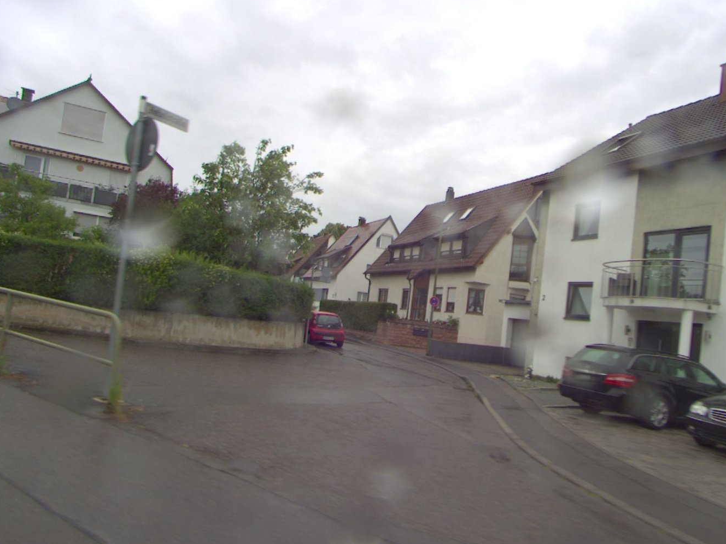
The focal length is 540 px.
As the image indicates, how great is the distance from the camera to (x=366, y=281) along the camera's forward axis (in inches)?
1918

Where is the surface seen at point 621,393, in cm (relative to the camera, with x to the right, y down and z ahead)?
(485, 219, 976)

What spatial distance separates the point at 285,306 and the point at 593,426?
10410 mm

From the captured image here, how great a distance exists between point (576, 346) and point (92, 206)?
24.2m

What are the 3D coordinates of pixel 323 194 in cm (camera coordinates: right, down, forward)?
(-136, -259, 1919)

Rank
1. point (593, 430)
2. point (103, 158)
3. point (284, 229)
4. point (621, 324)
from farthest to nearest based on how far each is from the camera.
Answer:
point (103, 158) → point (284, 229) → point (621, 324) → point (593, 430)

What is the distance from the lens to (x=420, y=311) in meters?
33.1

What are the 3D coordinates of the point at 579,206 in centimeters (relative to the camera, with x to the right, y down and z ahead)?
(776, -227, 1906)

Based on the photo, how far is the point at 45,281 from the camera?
13.1 metres

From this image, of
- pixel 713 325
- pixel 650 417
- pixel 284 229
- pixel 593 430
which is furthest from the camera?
pixel 284 229

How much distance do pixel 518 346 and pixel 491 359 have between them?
137 cm

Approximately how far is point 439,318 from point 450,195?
12.4 meters

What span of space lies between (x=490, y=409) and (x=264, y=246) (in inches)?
368

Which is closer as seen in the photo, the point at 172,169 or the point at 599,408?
the point at 599,408

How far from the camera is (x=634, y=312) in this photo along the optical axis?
639 inches

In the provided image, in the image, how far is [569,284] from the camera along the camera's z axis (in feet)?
61.9

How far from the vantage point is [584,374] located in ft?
35.0

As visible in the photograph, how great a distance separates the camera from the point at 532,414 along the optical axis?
10.8m

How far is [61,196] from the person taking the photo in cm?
2801

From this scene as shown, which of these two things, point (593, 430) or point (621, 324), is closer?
point (593, 430)

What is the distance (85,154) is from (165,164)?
3994mm

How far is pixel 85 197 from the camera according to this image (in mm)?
28346

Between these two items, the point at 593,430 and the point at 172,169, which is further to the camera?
the point at 172,169
